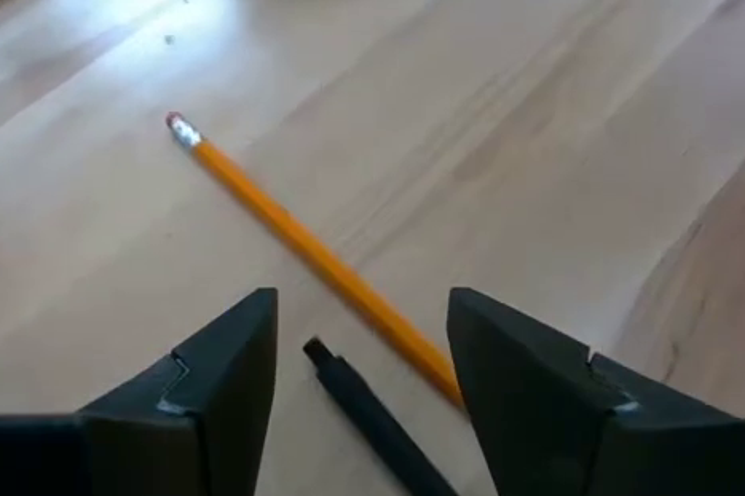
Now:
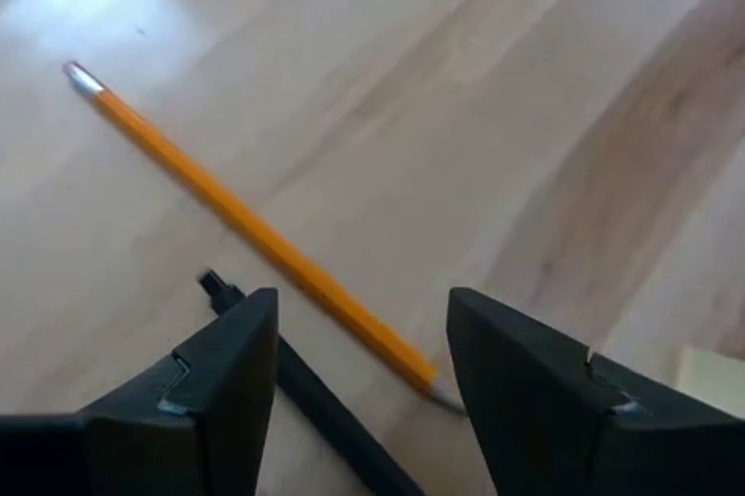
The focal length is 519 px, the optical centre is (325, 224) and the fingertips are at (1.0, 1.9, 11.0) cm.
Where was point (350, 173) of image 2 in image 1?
[454, 235]
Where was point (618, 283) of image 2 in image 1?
out of view
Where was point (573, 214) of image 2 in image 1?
[703, 290]
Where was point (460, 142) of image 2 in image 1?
[572, 207]
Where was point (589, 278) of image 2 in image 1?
[724, 363]
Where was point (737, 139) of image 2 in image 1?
out of view
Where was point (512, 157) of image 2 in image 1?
[631, 224]
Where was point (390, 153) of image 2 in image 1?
[496, 216]
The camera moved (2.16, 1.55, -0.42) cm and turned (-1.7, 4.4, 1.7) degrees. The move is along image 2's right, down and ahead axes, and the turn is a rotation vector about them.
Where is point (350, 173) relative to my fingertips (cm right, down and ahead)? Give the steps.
Same point in image 1: (454, 235)
Lens distortion: small
Without the rotation = (454, 235) rotated by (1.7, -4.4, -1.7) degrees = (412, 216)
Shift in x = 412 - 350 = 62 px
Pixels from centre = 412 - 325 = 87 px
Depth = (focal length * move right - pixels from centre * move ahead) / shift = (519 * 2.16 - 87 * (-0.42)) / 62 = (1121.04 - (-36.54)) / 62 = 1157.58 / 62 = 18.7 cm
Right of the camera = (x - centre x) * depth / focal length = (350 - 325) * 18.7 / 519 = 0.9 cm
Down from the camera = (y - centre y) * depth / focal length = (173 - 224) * 18.7 / 519 = -1.8 cm
Offset = (right, down, depth) - fingertips = (0.9, -1.8, 18.7) - (1.0, 1.9, 11.0) = (-0.1, -3.7, 7.7) cm
Would closing now pinch that exact spot? no
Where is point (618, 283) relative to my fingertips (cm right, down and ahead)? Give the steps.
Same point in image 1: out of view, so can't triangulate
Depth: about 16.0 cm
Right of the camera = (x - centre x) * depth / focal length = (618 - 325) * 16.0 / 519 = 9.0 cm
Down from the camera = (y - centre y) * depth / focal length = (283 - 224) * 16.0 / 519 = 1.8 cm
Offset = (right, down, depth) - fingertips = (9.0, 1.8, 16.0) - (1.0, 1.9, 11.0) = (8.0, -0.1, 5.0) cm
Would closing now pinch that exact spot? no
